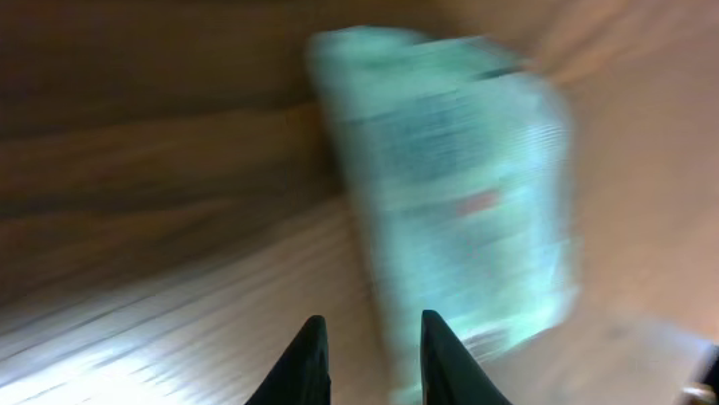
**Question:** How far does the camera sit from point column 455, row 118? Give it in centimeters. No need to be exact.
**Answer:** 15

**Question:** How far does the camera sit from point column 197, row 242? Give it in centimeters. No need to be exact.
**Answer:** 11

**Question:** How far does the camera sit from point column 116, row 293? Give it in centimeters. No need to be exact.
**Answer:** 10

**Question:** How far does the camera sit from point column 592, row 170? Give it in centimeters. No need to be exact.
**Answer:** 24

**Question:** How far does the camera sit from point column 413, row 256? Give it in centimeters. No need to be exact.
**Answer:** 15

